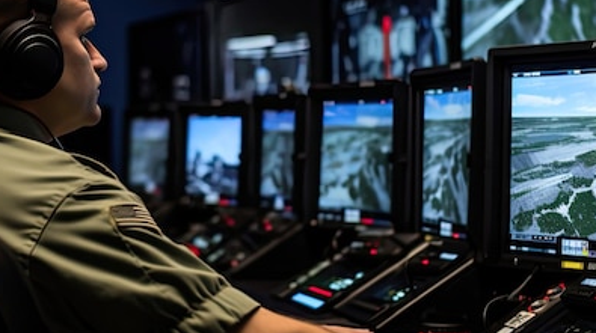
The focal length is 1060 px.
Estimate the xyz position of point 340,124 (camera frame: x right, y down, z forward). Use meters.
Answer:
(0.12, -0.12, 3.14)

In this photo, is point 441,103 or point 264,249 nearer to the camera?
point 441,103

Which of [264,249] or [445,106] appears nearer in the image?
[445,106]

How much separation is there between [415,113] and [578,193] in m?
0.75

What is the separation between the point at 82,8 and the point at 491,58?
2.99ft

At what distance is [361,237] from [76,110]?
4.43 feet

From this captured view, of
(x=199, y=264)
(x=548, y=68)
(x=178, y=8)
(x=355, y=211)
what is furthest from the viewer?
(x=178, y=8)

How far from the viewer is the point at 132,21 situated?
23.8 ft

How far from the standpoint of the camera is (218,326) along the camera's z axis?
135 cm

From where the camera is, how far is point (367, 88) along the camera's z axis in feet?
9.87

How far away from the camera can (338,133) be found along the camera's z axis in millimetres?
3157

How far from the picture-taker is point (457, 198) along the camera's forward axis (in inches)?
99.8

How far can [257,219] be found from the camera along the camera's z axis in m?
3.68

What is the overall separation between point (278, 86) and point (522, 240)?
2364 mm

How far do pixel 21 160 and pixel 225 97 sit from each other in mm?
3570

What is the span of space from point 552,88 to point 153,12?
18.1ft

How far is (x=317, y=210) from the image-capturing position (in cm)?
326

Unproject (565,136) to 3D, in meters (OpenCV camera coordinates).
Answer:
(0.52, -0.06, 2.10)

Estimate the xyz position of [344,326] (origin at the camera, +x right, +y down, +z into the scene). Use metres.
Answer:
(0.10, 0.36, 2.40)

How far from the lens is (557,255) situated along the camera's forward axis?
2.10m

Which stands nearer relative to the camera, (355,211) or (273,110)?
(355,211)

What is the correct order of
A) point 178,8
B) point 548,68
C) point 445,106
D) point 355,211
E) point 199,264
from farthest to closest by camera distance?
point 178,8, point 355,211, point 445,106, point 548,68, point 199,264

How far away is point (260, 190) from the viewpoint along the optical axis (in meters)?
3.76
